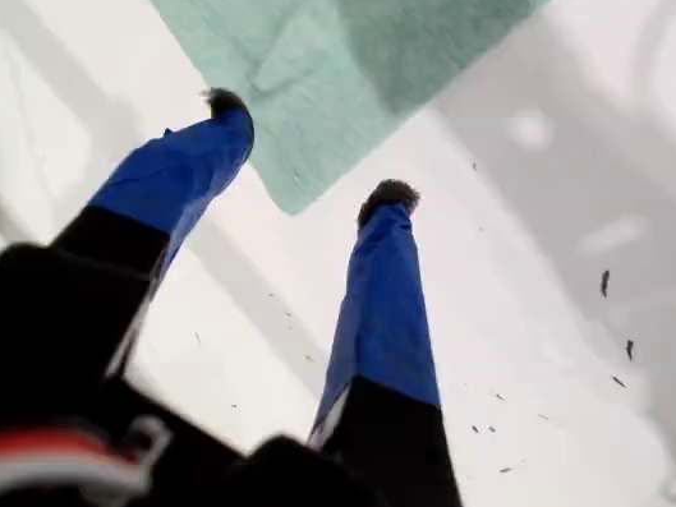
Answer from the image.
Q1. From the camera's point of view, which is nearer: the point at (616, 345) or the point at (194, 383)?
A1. The point at (616, 345)

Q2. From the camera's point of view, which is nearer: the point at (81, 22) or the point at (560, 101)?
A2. The point at (560, 101)

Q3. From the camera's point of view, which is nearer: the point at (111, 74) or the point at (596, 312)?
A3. The point at (596, 312)

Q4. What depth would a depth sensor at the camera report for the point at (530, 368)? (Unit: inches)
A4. 10.2 inches

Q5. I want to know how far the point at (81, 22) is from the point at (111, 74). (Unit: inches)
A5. 1.0 inches

